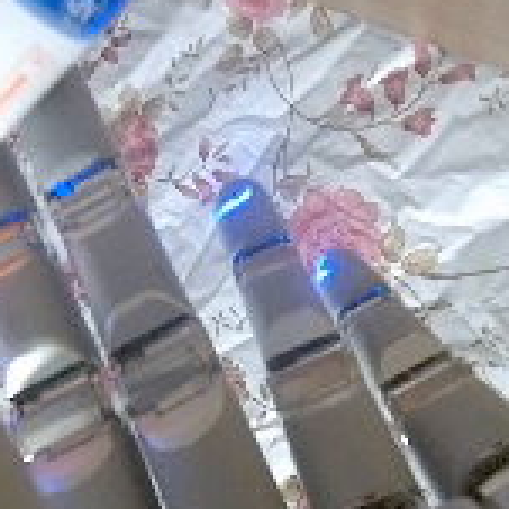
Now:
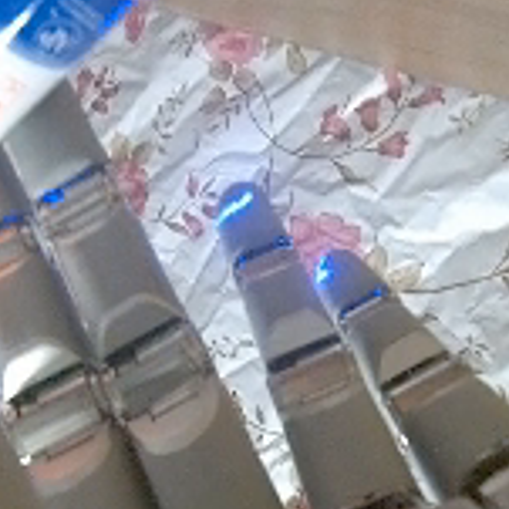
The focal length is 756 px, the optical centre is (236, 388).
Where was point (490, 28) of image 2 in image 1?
out of view
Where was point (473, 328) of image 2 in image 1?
[489, 319]
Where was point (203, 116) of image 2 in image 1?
[220, 74]
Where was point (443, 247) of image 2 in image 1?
[463, 232]
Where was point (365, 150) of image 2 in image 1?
[390, 124]
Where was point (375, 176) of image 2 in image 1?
[398, 153]
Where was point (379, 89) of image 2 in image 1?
[407, 60]
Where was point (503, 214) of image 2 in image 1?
out of view
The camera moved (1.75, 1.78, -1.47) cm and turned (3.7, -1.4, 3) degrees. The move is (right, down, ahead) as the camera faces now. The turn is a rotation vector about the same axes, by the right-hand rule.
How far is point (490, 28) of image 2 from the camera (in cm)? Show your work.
Match in image 1: out of view, so can't triangulate
Depth ≈ 40.0 cm
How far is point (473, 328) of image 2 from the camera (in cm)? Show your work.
Match in image 1: (489, 319)
Lens distortion: small, but non-square pixels can throw off triangulation
Depth ≈ 51.4 cm
